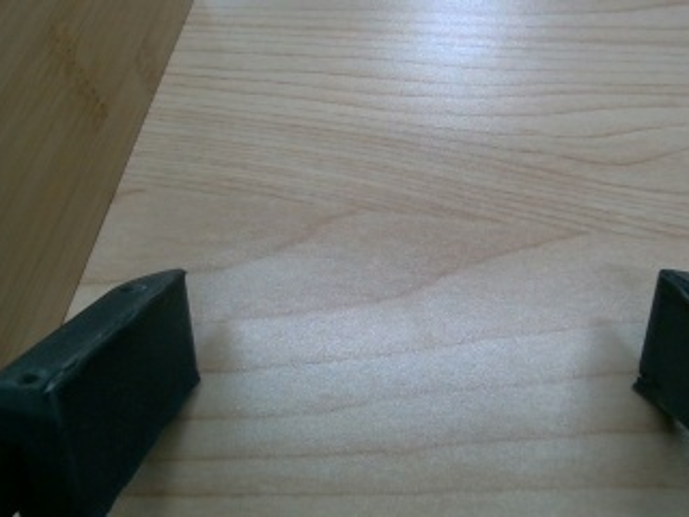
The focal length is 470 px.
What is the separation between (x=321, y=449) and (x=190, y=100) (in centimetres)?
10.1

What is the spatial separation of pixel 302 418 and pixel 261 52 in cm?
10.8

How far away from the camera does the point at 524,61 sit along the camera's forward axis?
13.6 cm

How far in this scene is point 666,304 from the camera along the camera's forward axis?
74 millimetres

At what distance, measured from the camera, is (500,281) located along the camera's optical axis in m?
0.104

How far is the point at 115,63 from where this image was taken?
120 mm

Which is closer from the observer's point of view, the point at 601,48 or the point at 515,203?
the point at 515,203

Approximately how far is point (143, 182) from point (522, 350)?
10.1 centimetres

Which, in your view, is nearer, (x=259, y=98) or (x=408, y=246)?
(x=408, y=246)

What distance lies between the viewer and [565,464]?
3.39 inches

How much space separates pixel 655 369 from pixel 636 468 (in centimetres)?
2.1

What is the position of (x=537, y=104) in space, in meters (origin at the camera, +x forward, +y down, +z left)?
(0.128, -0.043, -0.054)

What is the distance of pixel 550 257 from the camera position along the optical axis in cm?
10.6

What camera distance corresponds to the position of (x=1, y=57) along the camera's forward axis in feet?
0.290

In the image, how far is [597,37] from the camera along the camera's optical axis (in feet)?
0.455

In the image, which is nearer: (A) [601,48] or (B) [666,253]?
(B) [666,253]

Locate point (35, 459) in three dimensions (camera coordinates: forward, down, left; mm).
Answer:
(58, 24, 36)

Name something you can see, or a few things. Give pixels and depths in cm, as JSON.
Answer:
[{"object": "box wall", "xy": [20, 130], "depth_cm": 9.4}]
